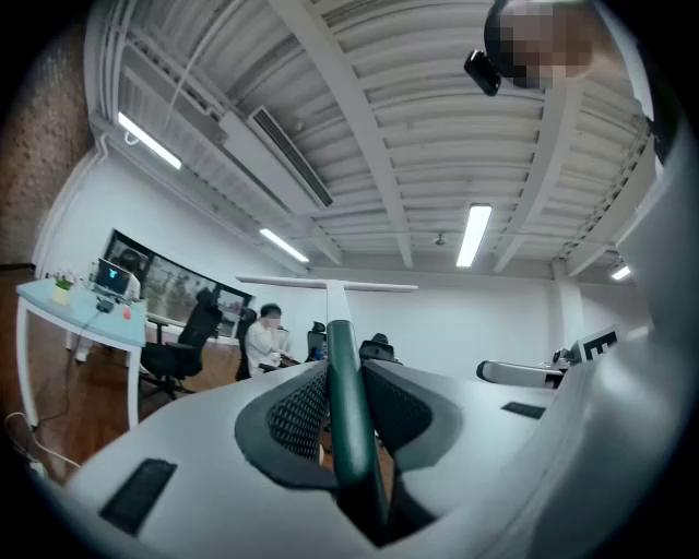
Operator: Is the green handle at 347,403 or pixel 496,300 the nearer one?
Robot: The green handle at 347,403
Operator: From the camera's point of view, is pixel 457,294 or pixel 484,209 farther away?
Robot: Pixel 457,294
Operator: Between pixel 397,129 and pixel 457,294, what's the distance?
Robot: 2.73 m
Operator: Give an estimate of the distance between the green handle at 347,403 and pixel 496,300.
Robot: 3.54 m
